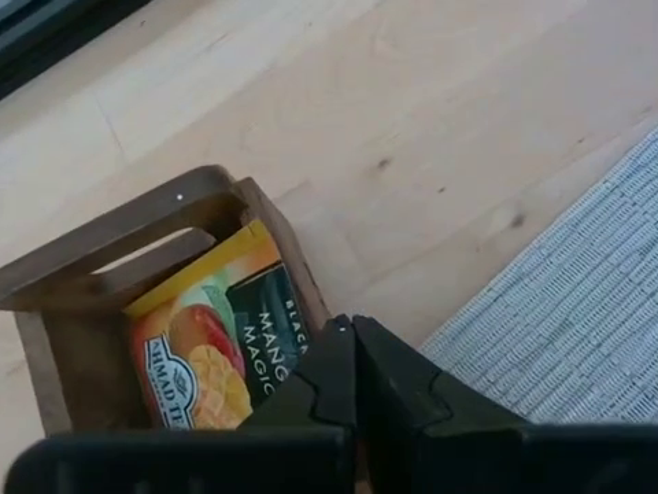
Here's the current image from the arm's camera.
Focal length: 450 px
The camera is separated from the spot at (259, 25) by 6.9 inches.
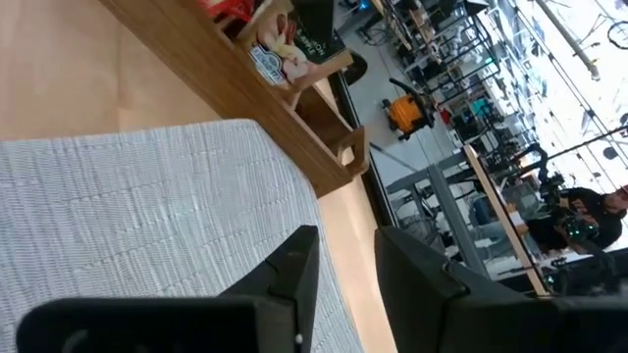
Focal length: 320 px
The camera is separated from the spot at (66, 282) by 5.1 inches.
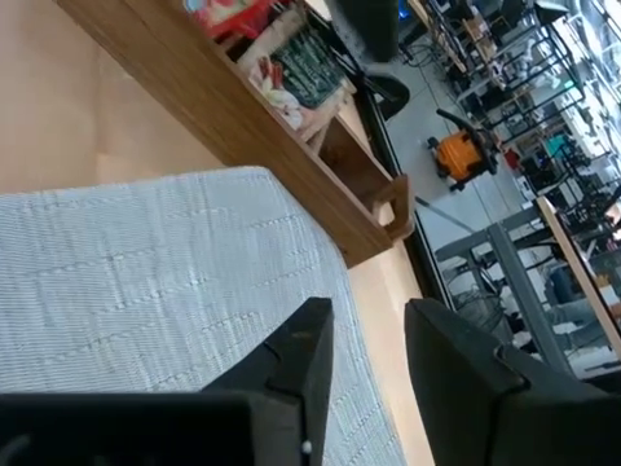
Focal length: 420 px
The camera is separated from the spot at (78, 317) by 6.1 inches.
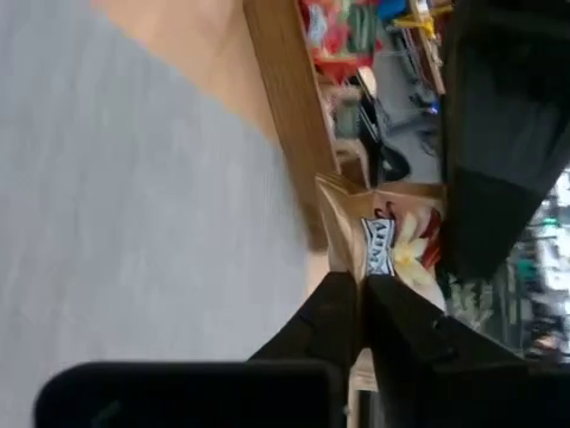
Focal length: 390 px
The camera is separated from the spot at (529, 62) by 4.1 inches.
